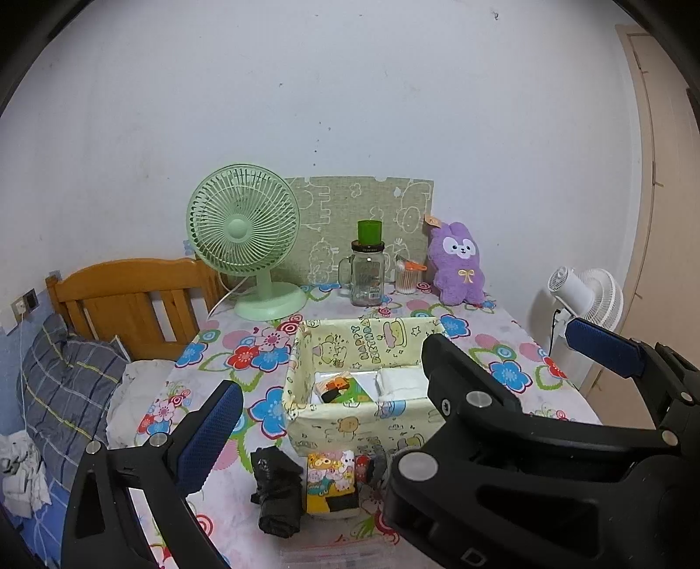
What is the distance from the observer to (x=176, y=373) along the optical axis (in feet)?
1.269

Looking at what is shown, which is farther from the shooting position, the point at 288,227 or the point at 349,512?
the point at 288,227

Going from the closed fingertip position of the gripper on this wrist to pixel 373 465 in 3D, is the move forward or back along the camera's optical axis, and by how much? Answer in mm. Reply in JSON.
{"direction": "forward", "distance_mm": 107}

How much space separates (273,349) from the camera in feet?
1.525

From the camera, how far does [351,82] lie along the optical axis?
48.5cm

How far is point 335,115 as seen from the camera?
526 millimetres

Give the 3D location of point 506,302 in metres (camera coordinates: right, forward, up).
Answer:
(0.514, 0.799, 0.013)

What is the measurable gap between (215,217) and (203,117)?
0.366 m

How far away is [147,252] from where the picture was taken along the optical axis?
2.046 feet

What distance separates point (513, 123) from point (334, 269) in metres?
0.688

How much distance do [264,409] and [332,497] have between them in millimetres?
167

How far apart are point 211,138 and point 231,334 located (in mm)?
493

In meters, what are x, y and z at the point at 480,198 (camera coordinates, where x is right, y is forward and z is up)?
(0.352, 0.642, 0.296)

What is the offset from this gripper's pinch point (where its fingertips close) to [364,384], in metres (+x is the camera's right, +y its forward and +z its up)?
(0.017, 0.241, -0.077)

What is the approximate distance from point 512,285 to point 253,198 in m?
0.789

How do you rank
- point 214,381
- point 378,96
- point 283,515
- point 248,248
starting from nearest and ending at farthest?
point 283,515, point 214,381, point 248,248, point 378,96

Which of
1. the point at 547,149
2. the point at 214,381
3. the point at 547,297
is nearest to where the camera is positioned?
the point at 214,381

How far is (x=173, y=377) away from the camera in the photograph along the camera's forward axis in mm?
377

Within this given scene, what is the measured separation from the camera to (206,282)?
65.0 cm

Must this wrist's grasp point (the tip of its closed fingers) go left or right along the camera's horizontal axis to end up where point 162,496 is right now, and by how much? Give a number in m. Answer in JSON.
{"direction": "left", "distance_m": 0.048}

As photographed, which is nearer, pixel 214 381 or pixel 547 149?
pixel 214 381

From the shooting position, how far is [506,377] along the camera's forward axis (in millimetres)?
382

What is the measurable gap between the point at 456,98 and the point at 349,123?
11.82 inches

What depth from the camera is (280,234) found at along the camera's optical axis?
0.451 meters

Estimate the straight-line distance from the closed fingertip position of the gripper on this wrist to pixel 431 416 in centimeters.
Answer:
15.8

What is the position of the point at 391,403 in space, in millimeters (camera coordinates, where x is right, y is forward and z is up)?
(35, 231, -88)
